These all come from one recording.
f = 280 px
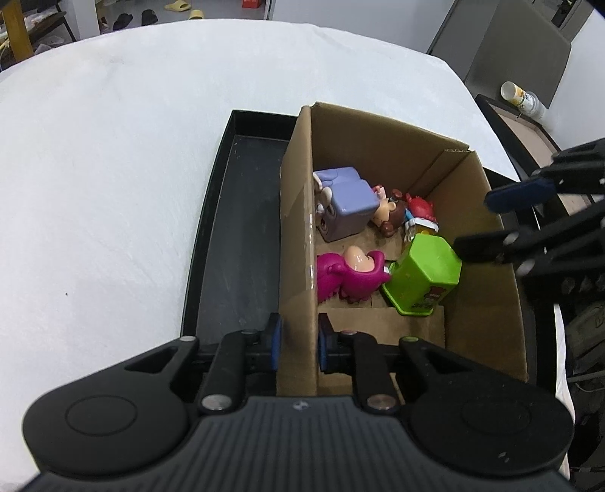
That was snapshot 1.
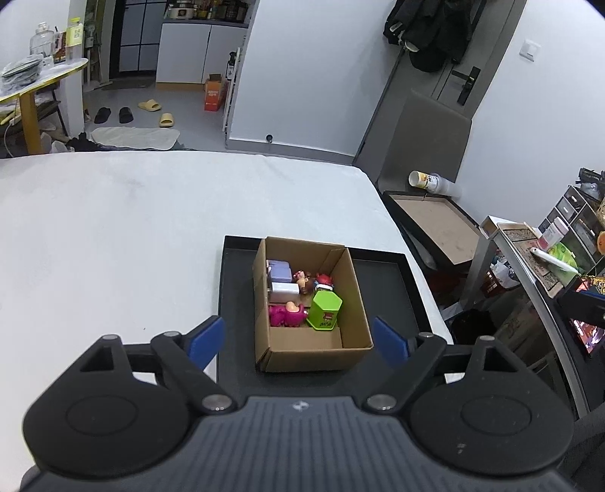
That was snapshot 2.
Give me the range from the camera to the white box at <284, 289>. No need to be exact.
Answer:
0.47 m
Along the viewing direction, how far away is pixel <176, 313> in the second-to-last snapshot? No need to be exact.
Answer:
0.20 m
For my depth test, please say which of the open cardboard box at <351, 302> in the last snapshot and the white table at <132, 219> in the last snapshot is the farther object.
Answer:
The white table
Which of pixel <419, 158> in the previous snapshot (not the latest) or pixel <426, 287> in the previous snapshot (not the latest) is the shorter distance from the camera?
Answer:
Pixel <426, 287> in the previous snapshot (not the latest)
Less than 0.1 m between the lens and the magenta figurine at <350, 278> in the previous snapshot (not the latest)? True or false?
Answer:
False
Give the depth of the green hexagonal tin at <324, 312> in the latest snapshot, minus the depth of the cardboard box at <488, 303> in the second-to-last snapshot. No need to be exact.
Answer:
0.28 m
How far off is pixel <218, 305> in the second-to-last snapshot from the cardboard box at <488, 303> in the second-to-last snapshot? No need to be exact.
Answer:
0.20 m
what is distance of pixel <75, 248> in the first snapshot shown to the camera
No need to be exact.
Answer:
0.20 m
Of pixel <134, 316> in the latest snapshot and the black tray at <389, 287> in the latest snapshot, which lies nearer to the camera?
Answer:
Pixel <134, 316> in the latest snapshot
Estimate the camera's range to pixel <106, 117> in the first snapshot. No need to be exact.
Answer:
0.27 m
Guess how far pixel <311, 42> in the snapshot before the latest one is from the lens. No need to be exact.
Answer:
0.43 m
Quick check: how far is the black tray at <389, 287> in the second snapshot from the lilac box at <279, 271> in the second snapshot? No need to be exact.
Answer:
0.27 m
